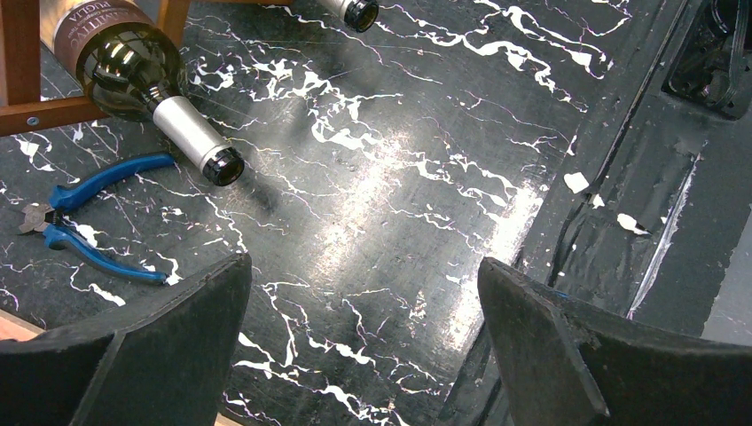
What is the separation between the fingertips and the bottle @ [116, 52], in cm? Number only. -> 24.5
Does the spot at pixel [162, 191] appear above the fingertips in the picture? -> yes
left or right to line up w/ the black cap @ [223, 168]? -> left
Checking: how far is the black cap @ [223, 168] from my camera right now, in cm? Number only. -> 26.2
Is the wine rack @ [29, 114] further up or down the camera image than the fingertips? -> up
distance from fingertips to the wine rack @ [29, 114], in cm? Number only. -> 28.8
